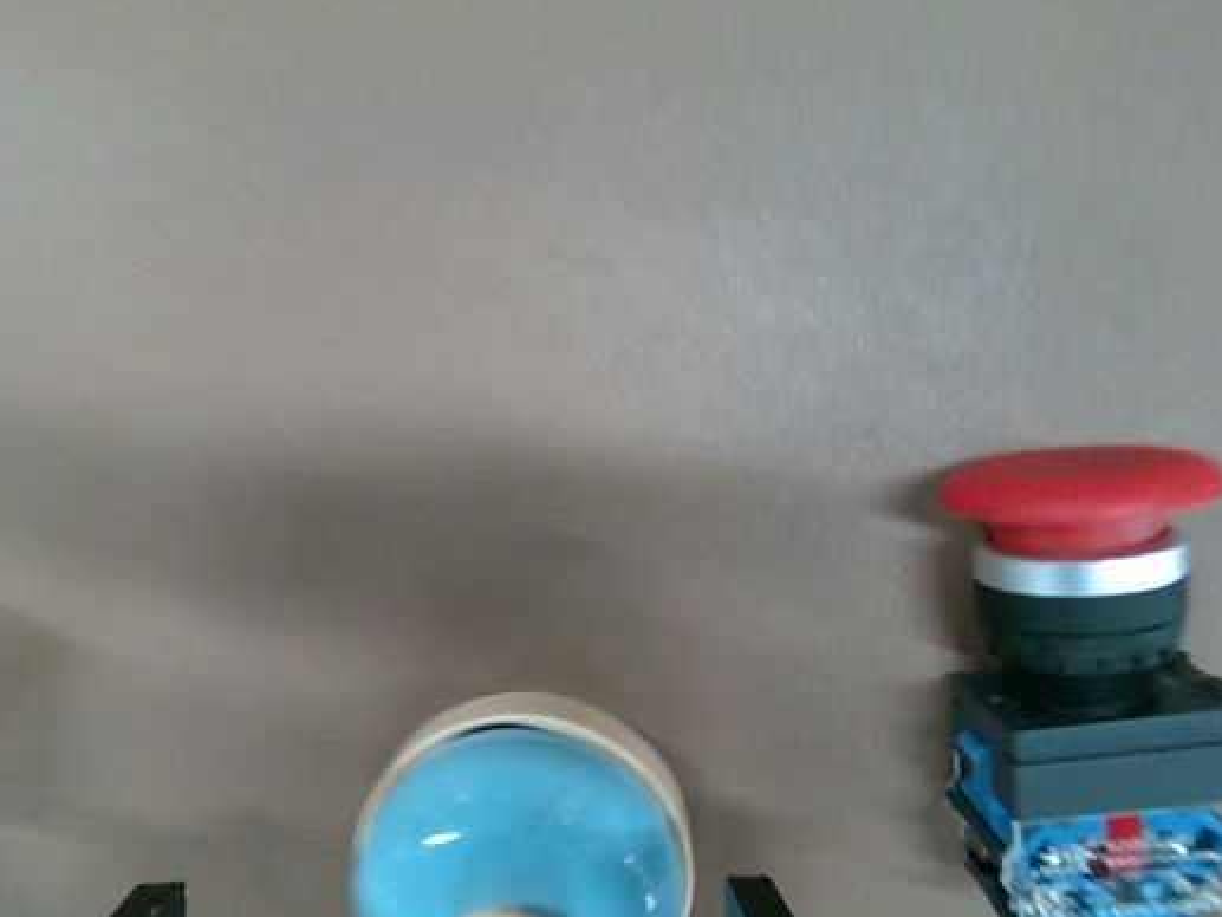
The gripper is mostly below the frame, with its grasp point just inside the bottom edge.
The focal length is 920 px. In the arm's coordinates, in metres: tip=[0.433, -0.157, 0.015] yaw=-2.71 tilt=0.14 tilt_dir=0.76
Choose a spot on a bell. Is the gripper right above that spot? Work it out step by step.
Bell: at (525, 904)
Going straight down, the gripper lands at: (455, 896)
Gap right in the picture ≈ 0.014 m
Gap up in the picture ≈ 0.010 m
Picture right, in the arm's axes = (cos(yaw), sin(yaw)) = (cos(-2.71), sin(-2.71)) = (-0.908, -0.418)
Picture up, in the arm's axes = (-sin(yaw), cos(yaw)) = (0.418, -0.908)
Move = gap right · picture right + gap up · picture up = 0.014 · (-0.908, -0.418) + 0.010 · (0.418, -0.908) = (-0.009, -0.015) m
Goal = tip + move = (0.433, -0.157) + (-0.009, -0.015) = (0.424, -0.172) m
Length of the move = √((-0.009)² + (-0.015)²) = 0.017 m
Lined up (within 0.02 m)? 0.017 < 0.02, so yes
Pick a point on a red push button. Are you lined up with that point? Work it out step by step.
Red push button: at (1097, 681)
Going straight down, the gripper lands at: (455, 896)
Gap right in the picture ≈ 0.102 m
Gap up in the picture ≈ 0.044 m
Picture right, in the arm's axes = (cos(yaw), sin(yaw)) = (cos(-2.71), sin(-2.71)) = (-0.908, -0.418)
Picture up, in the arm's axes = (-sin(yaw), cos(yaw)) = (0.418, -0.908)
Move = gap right · picture right + gap up · picture up = 0.102 · (-0.908, -0.418) + 0.044 · (0.418, -0.908) = (-0.074, -0.083) m
Goal = tip + move = (0.433, -0.157) + (-0.074, -0.083) = (0.359, -0.240) m
Length of the move = √((-0.074)² + (-0.083)²) = 0.111 m
Lined up (within 0.02 m)? 0.111 ≥ 0.02, so no
